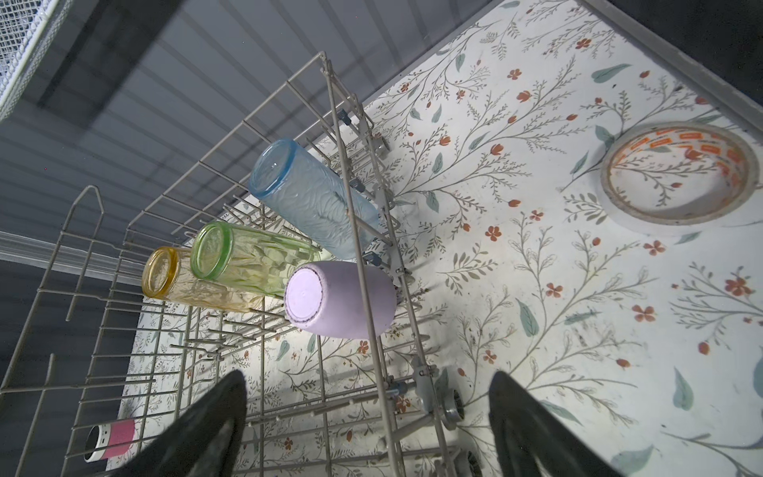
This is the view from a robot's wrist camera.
Estimate how much forward motion is left before the fingertips come level with the lilac tumbler at [324, 300]. Report lengths in mm. A rough figure will do. Say it as you would aloud.
one hundred eleven millimetres
Are my finger tips less than 140 millimetres off from the tape roll at [679, 171]?
no
How much must you move, and which ways, to put your fingers on the blue tumbler at [292, 183]? Report lengths in mm. A rough figure will do. Say it as you would aloud.
sixty-seven millimetres to the left, thirteen millimetres up, one hundred eighty-three millimetres forward
Are the gripper fingertips closer than 700 millimetres to the dish rack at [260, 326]?
yes
